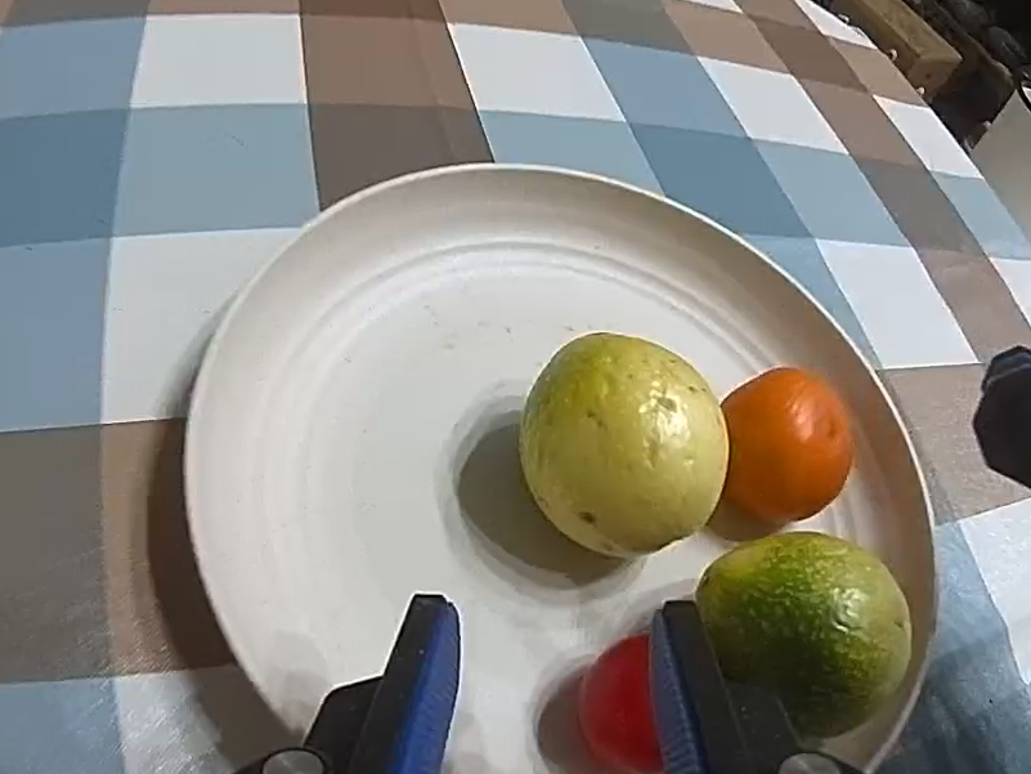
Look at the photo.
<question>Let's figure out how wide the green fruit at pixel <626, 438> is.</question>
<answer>4.6cm</answer>
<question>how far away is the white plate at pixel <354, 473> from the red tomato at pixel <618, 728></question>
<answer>8.6cm</answer>
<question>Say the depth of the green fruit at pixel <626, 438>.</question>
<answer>16.6cm</answer>
